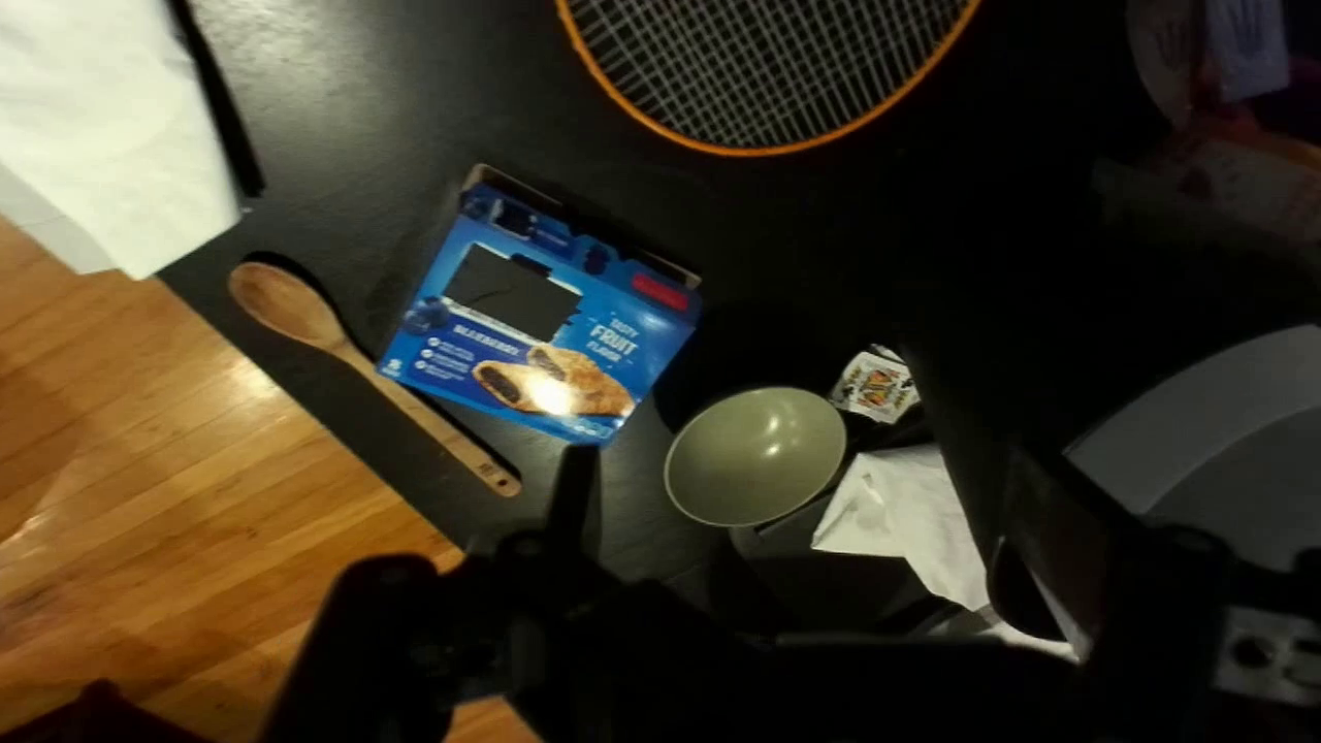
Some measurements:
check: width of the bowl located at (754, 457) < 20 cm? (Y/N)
Y
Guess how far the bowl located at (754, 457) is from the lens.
About 72.5 cm
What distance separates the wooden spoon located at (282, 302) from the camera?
About 53.7 cm
